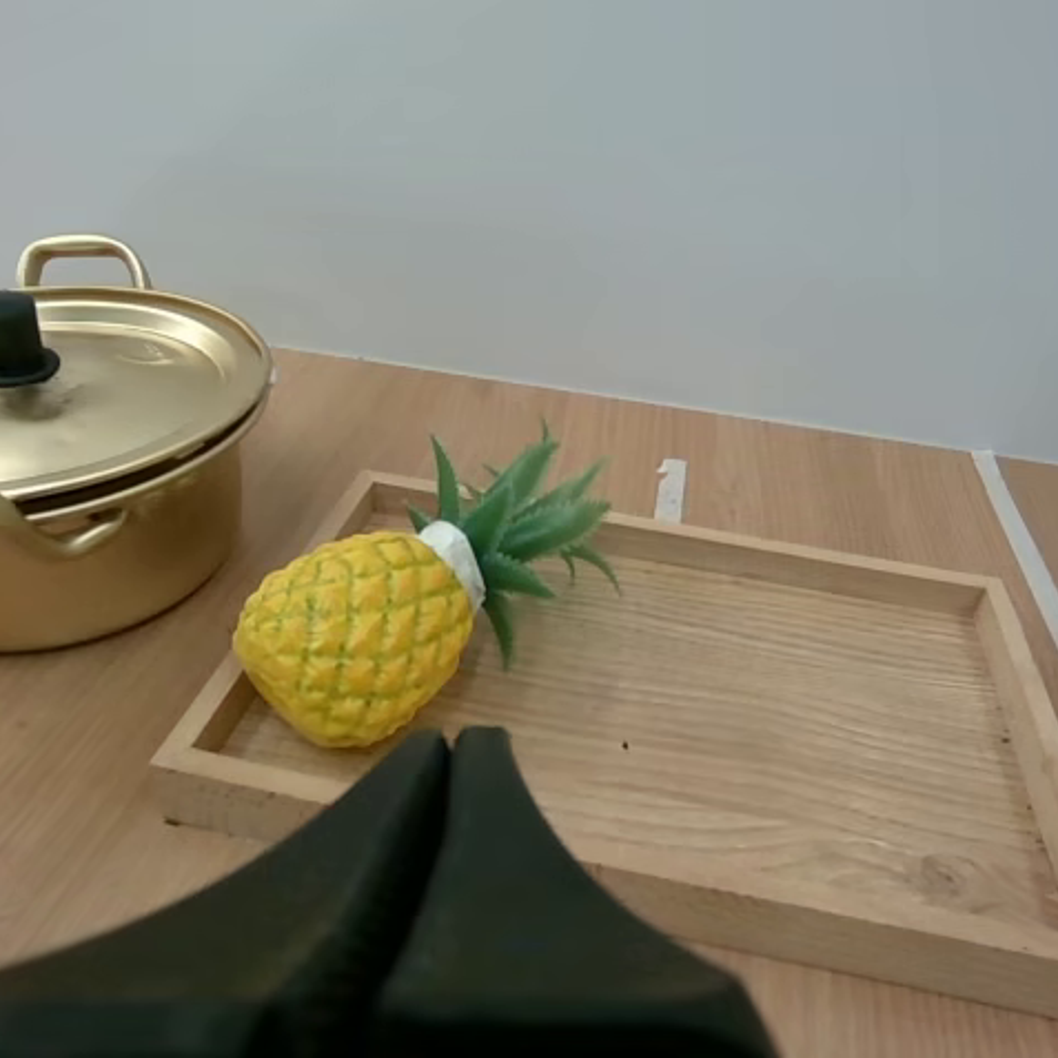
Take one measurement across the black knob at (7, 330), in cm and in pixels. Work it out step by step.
True size ≈ 3.1 cm
Endpoints: (0, 291), (18, 385)
Size in the image = √((18 − 0)² + (385 − 291)²) = 96 px
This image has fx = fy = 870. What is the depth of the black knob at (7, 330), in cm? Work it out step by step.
Distance from the camera = focal length × true size / size in the image = 870 × 3.1 / 96 = 28.1 cm
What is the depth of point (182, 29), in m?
0.41
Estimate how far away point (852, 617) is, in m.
0.33
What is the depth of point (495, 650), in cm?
30.4
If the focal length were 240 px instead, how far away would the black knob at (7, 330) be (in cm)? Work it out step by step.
Distance from the camera = focal length × true size / size in the image = 240 × 3.1 / 96 = 7.8 cm
